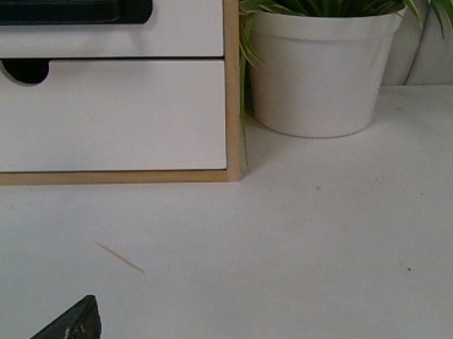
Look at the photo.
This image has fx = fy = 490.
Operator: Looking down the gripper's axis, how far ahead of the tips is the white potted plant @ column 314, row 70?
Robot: That'd be 42.4 cm.
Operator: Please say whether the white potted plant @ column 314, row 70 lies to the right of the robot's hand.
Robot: Yes
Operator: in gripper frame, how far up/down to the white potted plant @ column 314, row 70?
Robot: It's 6.7 cm down in the gripper's frame.
